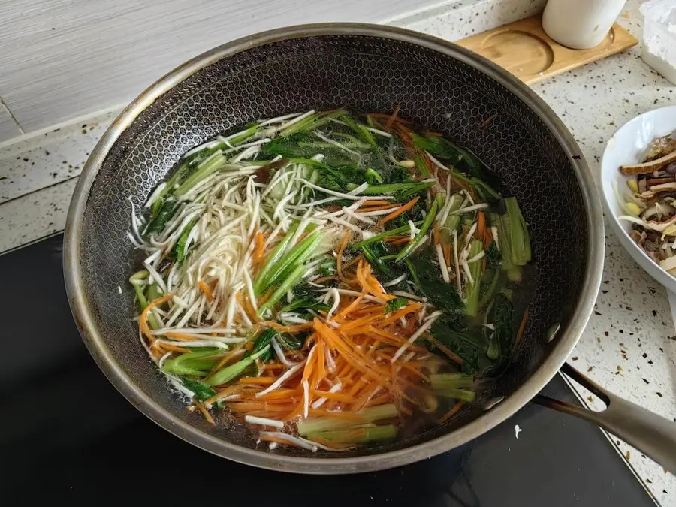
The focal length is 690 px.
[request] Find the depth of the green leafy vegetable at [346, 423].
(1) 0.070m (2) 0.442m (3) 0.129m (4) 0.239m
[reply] (2) 0.442m
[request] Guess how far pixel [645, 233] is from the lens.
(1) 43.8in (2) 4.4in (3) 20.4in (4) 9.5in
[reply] (3) 20.4in
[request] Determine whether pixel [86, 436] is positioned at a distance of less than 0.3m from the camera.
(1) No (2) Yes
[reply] (1) No
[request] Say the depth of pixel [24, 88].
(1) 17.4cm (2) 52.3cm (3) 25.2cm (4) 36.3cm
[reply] (2) 52.3cm
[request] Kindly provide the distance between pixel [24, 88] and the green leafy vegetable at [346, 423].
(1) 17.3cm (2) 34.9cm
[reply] (2) 34.9cm
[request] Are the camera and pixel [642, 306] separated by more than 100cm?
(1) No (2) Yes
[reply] (1) No
